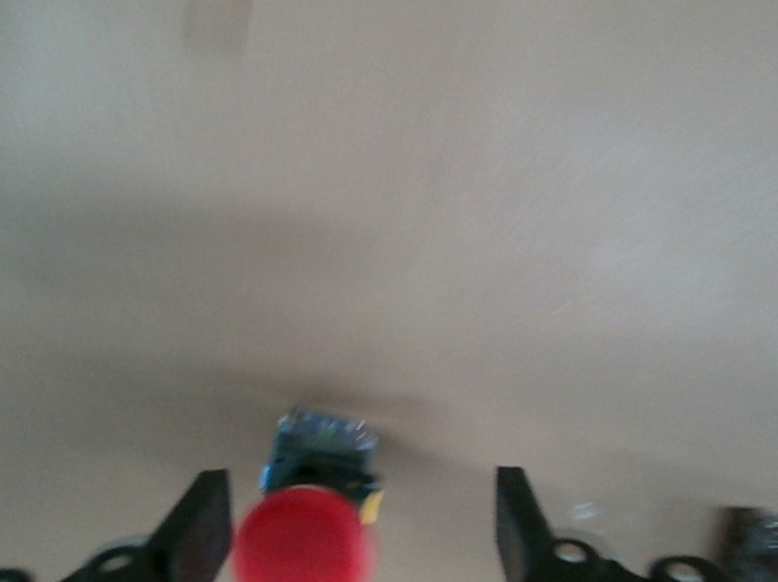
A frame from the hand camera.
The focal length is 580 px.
Q1. In this wrist-cam shot, is the red button at (302,552) right of the fingers? True or false?
A1. False

